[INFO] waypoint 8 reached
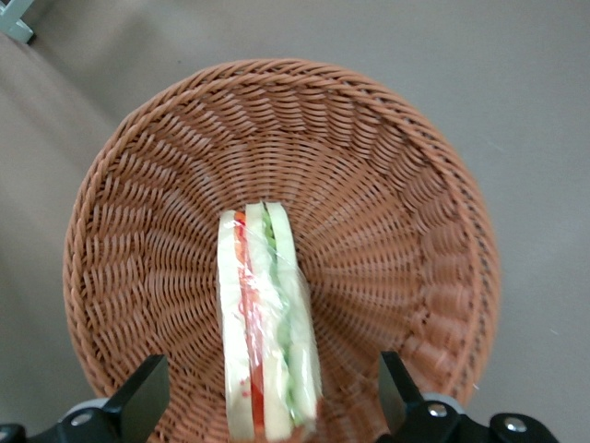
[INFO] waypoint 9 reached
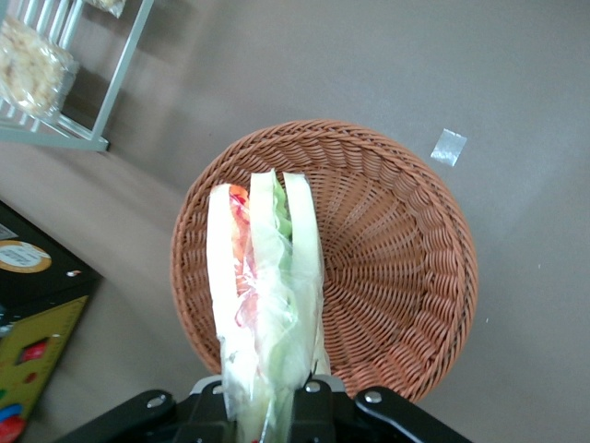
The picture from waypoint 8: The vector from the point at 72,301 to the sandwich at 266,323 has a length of 15.3 cm.
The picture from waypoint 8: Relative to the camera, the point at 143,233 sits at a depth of 28.9 cm.
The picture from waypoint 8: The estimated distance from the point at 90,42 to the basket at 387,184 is 27.9 cm.
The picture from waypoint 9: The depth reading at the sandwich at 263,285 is 12.7 cm.
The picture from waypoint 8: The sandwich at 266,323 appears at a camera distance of 19.4 cm.
